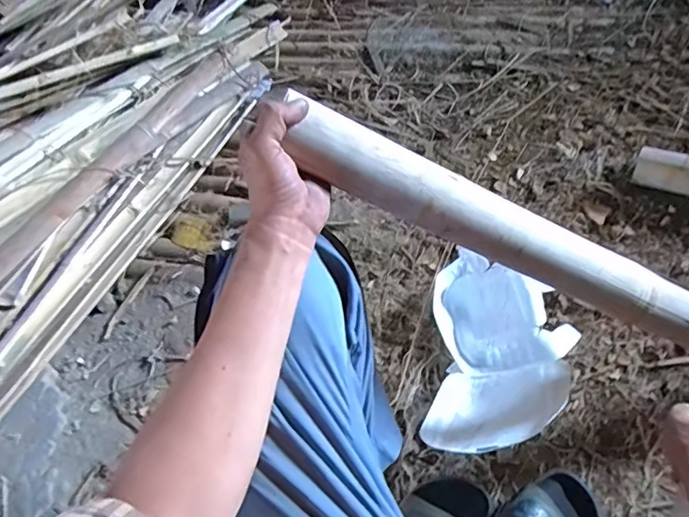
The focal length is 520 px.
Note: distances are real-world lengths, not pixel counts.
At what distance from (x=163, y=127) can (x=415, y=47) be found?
66.8 centimetres

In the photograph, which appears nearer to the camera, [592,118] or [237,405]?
[237,405]

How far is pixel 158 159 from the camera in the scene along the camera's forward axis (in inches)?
48.72

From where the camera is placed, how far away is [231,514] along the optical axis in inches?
16.82

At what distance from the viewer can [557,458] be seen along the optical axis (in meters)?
0.720

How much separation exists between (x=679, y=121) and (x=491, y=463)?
2.611 feet

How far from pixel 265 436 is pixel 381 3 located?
1.364 m

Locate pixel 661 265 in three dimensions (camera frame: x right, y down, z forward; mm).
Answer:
(539, 12, 848)

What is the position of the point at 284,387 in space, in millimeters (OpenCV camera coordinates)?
(-53, 116, 470)

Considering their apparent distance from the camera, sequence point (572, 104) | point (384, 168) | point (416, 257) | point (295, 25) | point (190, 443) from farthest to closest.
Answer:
point (295, 25), point (572, 104), point (416, 257), point (384, 168), point (190, 443)

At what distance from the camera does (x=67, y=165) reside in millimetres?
1166

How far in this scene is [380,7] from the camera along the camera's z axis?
1.470 m

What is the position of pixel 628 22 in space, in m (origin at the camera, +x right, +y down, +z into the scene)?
(0.725, -0.602, 1.280)

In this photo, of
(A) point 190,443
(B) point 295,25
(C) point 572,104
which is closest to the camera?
(A) point 190,443

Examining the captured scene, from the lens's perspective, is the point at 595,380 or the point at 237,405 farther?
the point at 595,380

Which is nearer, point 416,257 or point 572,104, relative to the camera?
point 416,257

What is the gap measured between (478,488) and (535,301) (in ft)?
0.971

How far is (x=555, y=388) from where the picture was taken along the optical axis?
0.661m

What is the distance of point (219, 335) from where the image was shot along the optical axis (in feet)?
1.429

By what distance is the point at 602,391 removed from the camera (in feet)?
2.480

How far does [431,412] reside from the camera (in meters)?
0.742

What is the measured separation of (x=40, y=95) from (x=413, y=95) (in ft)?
2.982

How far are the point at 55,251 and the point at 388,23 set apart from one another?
1015 mm
